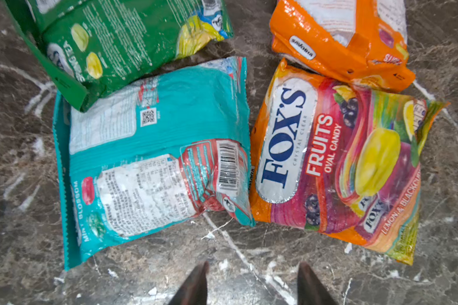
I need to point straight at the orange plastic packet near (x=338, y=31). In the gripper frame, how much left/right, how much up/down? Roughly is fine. 0.07m right, then 0.10m up.
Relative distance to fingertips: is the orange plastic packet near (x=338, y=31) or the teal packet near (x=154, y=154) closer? The teal packet.
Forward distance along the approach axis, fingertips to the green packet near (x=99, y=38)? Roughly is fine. 0.10m.
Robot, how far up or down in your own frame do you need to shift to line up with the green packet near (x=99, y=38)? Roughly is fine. 0.10m up.
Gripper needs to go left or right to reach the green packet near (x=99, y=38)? Left.
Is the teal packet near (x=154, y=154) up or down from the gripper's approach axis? Up.
